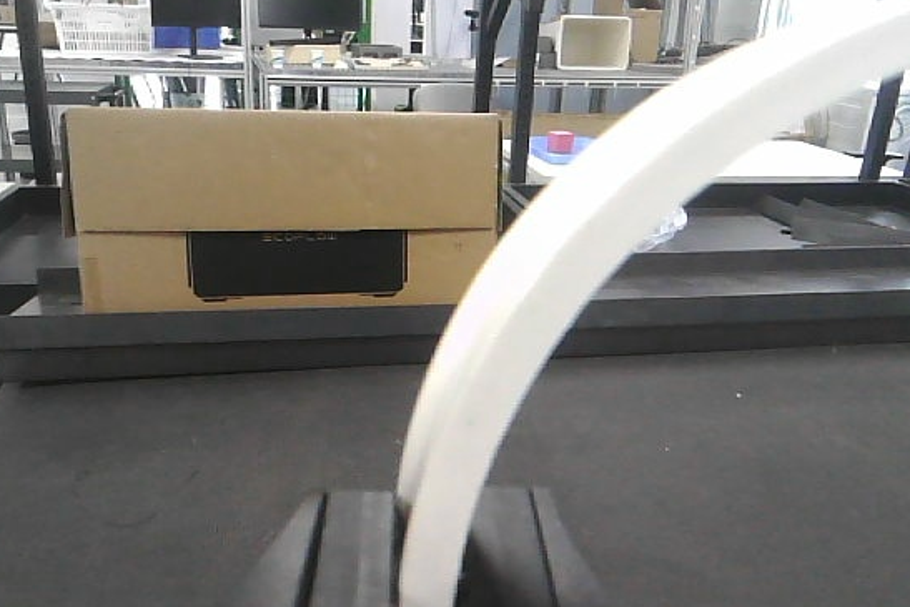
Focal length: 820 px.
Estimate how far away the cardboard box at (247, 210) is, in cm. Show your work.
Physical size ≈ 44.7 cm
Edges: (70, 210), (498, 210)
Apparent size = 498 - 70 = 428 px
Depth = focal length × physical size / apparent size = 820 × 44.7 / 428 = 85.6 cm
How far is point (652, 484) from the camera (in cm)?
73.3
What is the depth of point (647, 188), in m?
0.085
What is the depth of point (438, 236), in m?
0.916
